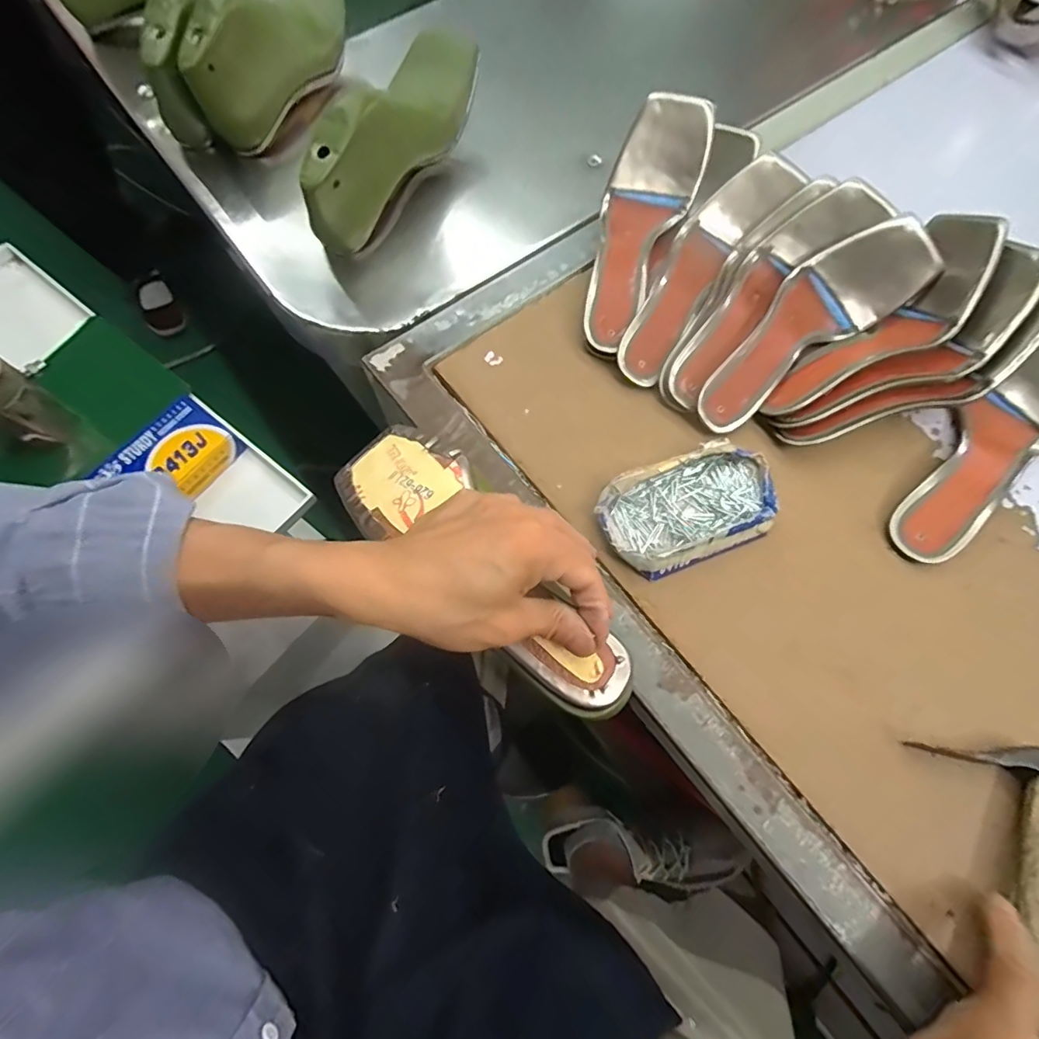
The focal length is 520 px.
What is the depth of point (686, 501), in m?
0.379
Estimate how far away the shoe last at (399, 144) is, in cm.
49.5
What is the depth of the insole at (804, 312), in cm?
42.0
